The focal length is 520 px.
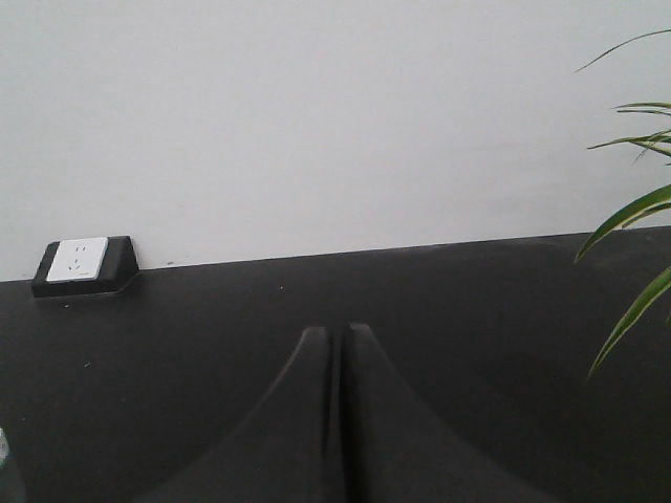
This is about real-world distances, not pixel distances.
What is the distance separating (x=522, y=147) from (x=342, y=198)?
31.6 centimetres

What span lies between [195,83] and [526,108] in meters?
0.54

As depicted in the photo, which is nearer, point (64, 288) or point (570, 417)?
point (570, 417)

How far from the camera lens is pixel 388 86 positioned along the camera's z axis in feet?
2.73

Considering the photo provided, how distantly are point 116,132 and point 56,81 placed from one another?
0.385 feet

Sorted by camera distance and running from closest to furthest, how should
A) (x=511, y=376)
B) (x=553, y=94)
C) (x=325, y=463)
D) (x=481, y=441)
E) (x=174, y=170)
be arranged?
(x=325, y=463) → (x=481, y=441) → (x=511, y=376) → (x=553, y=94) → (x=174, y=170)

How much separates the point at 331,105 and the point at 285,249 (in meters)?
0.27

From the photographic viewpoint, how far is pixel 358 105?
84.5 centimetres

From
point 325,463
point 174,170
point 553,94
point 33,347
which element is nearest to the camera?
point 325,463

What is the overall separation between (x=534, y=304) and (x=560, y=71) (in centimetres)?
38.5

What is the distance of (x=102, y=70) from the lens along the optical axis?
32.70 inches

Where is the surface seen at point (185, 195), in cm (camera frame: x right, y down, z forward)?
(-26.0, -7.3, 91.2)

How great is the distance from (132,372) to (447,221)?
56.6cm

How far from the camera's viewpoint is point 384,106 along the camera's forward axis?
0.84 meters

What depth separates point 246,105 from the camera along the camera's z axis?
0.85 metres

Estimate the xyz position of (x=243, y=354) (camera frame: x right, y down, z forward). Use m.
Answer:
(-0.111, 0.147, 0.646)

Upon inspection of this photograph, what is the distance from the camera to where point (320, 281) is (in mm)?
826

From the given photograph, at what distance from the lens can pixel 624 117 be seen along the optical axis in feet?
2.82

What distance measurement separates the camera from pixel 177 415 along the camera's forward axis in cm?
54.9

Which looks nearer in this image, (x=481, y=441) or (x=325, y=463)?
(x=325, y=463)

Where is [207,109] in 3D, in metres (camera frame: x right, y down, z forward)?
(-0.207, -0.209, 0.852)

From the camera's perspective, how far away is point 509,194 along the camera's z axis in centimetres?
90.7

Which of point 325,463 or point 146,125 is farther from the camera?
point 146,125
